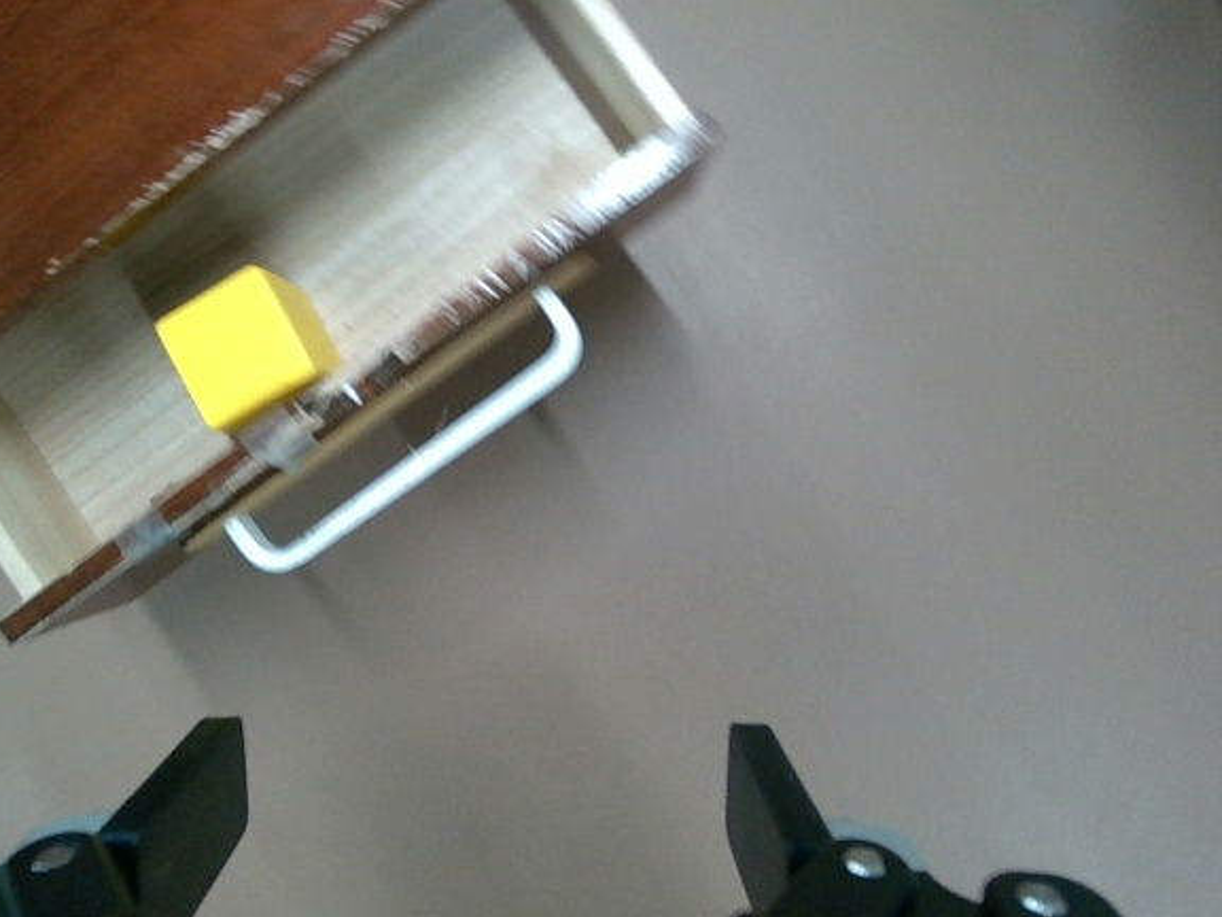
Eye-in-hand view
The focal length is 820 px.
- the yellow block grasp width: 59 millimetres.
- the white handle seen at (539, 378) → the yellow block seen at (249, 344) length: 112 millimetres.
